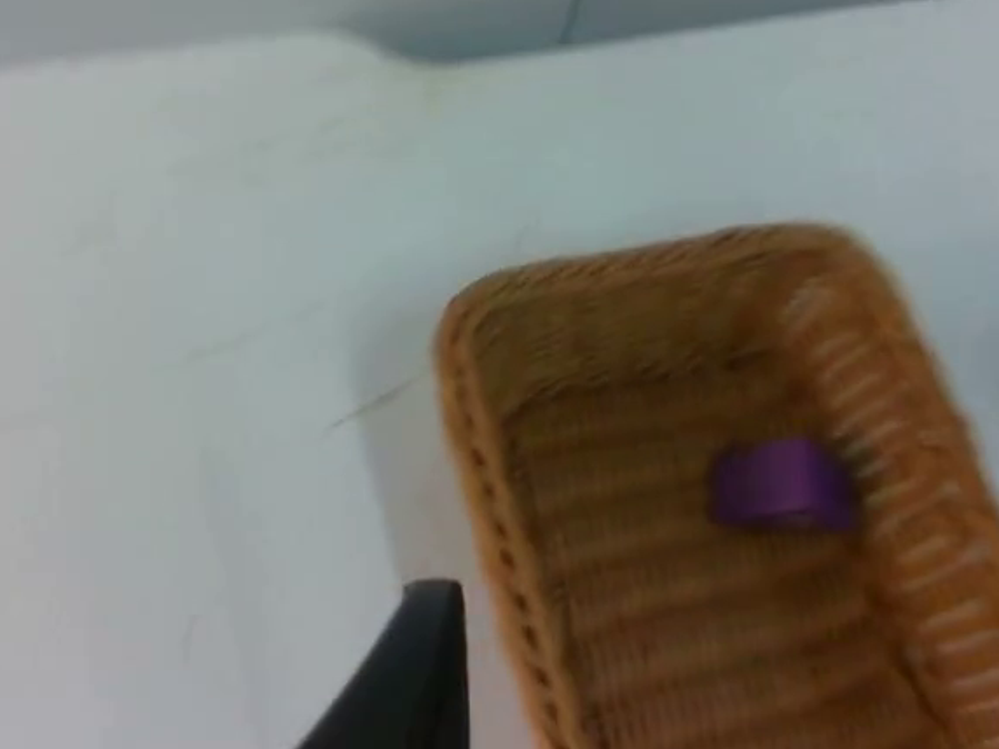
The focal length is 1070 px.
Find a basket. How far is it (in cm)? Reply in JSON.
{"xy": [503, 494], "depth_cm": 37.9}
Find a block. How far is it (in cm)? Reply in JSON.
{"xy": [781, 482], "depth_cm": 43.0}
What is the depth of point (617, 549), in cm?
43.5
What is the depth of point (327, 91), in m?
0.509
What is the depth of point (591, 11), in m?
0.597
